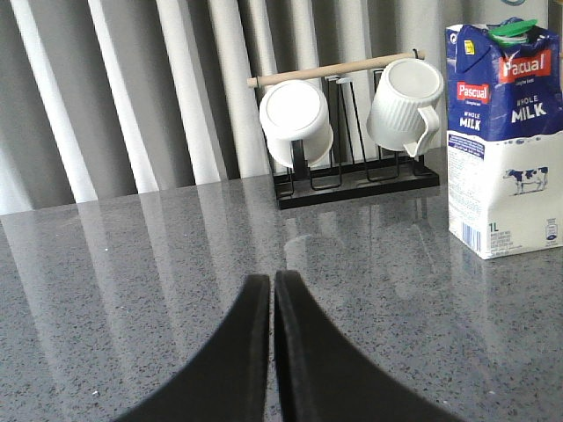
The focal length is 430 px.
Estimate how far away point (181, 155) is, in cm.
79.1
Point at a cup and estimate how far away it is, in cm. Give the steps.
Pixel: (403, 120)
Opposite edges: (394, 150), (423, 61)
Span in pixels = √((423 - 394)² + (150 - 61)²) = 94 px
Real span ≈ 11.7 cm
Depth = focal length × real span / span in pixels = 430 × 11.7 / 94 = 53.5 cm
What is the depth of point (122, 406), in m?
0.283
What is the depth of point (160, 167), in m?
0.775
